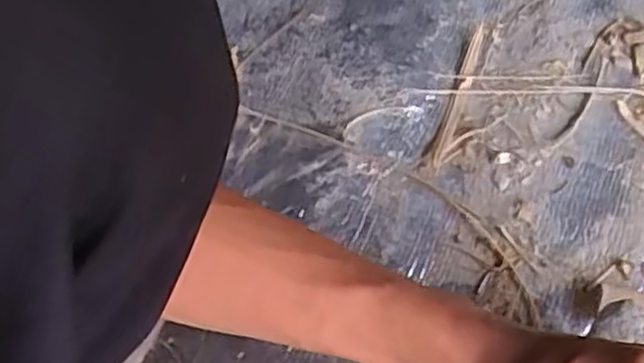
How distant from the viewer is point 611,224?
51.7 centimetres

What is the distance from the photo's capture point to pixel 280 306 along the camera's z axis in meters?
0.345

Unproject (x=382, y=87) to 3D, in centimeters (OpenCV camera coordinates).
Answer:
(4.9, -7.6, 60.0)

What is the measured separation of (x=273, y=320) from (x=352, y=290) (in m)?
0.039

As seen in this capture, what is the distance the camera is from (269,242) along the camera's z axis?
1.135ft

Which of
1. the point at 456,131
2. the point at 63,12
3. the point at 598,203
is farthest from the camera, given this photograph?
the point at 456,131

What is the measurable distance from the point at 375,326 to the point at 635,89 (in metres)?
0.353

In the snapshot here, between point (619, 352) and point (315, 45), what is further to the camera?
point (315, 45)

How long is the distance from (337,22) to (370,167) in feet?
0.488

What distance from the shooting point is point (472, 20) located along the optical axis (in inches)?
24.75

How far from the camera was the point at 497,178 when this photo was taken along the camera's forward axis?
0.551 metres

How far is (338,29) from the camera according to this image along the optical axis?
2.093 feet

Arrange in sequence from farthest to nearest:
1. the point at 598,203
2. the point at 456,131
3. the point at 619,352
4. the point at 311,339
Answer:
1. the point at 456,131
2. the point at 598,203
3. the point at 311,339
4. the point at 619,352

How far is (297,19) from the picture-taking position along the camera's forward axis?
647 mm

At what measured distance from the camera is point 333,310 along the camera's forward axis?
0.339 m

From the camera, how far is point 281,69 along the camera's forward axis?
0.632 m

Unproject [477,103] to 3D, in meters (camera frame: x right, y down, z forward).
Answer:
(0.124, -0.062, 0.588)

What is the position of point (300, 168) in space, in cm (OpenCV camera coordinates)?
(-1.5, -1.0, 57.1)

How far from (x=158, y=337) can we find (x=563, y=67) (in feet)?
1.213

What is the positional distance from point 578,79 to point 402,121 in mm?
149

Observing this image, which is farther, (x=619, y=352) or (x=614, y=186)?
(x=614, y=186)

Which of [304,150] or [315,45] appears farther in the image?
[315,45]

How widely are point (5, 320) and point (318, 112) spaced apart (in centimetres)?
43.9
